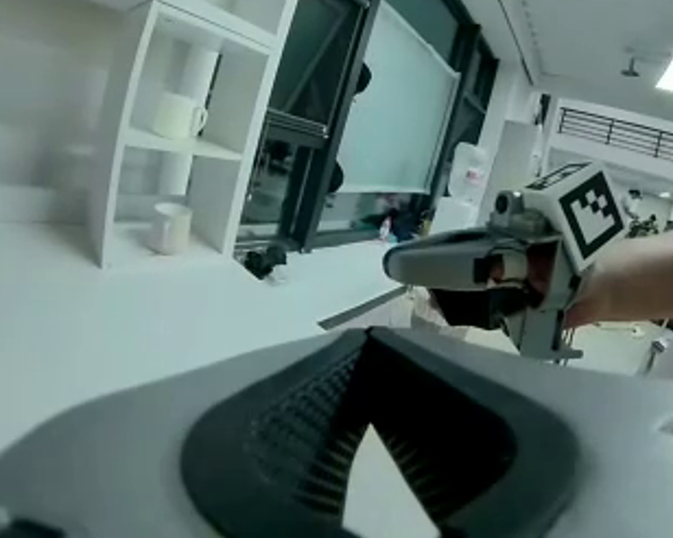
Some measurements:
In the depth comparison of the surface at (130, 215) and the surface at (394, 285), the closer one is the surface at (130, 215).
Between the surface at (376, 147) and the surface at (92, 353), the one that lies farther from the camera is the surface at (376, 147).
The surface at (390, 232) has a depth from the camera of 263 centimeters.
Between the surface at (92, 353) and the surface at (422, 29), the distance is 281 centimeters.
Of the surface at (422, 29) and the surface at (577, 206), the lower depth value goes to the surface at (577, 206).
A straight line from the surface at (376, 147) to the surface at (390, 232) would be 72 centimeters long.
